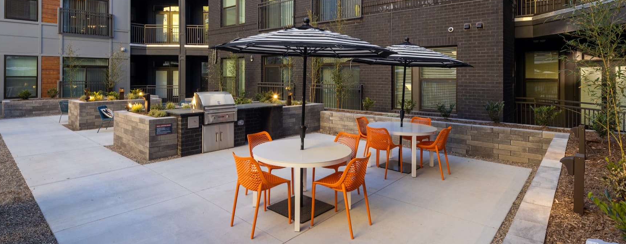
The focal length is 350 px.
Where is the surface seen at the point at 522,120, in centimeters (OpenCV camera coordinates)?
(605, -4, 1017)

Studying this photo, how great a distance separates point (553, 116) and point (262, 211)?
6364mm

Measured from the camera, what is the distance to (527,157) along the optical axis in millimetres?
6898

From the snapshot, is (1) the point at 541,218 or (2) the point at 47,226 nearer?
(1) the point at 541,218

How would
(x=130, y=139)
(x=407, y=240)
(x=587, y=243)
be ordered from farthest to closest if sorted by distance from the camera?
1. (x=130, y=139)
2. (x=407, y=240)
3. (x=587, y=243)

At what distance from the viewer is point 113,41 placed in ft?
58.1

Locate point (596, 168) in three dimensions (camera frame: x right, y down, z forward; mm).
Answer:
(3550, 585, 4413)

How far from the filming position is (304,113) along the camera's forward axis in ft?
15.9

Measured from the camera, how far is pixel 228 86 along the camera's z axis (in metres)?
17.1

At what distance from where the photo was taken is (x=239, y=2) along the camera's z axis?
16.3 meters

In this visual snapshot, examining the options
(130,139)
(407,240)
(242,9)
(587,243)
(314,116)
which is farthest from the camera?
(242,9)

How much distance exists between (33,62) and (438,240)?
1857cm

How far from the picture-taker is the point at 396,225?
4074 millimetres

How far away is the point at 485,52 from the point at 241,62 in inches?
420

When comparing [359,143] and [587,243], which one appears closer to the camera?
[587,243]

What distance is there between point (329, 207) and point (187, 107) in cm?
542

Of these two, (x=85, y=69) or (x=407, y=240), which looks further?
(x=85, y=69)

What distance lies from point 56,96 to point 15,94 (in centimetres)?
158

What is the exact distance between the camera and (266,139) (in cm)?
546

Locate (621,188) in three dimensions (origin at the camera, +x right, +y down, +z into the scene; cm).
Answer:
(277, 60, 316)

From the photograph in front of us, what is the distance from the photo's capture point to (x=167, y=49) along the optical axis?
18.6 m

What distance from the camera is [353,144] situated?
5.20m

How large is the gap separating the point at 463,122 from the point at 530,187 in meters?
4.73
